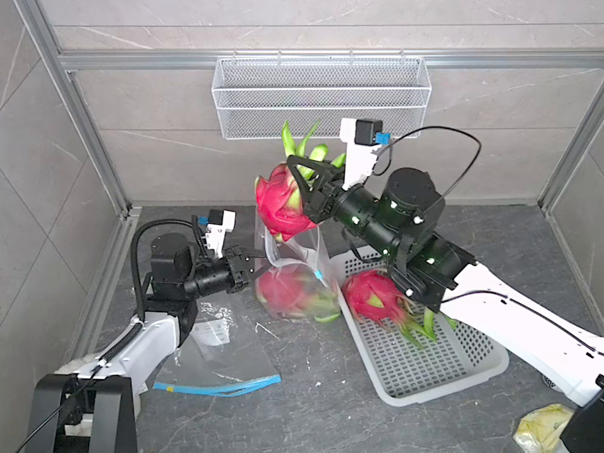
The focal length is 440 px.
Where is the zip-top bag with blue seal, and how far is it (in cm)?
(221, 355), 94.3 cm
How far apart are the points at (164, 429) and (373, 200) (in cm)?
61.2
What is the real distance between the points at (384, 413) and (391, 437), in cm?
4.6
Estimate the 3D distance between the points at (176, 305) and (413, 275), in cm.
35.5
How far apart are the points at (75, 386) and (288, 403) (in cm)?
48.6
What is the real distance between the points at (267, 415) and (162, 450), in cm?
20.2
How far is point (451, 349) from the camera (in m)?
0.947
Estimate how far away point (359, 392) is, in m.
0.894
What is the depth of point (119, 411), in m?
0.447
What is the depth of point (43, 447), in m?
0.443
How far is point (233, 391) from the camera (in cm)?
86.7
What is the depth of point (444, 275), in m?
0.531
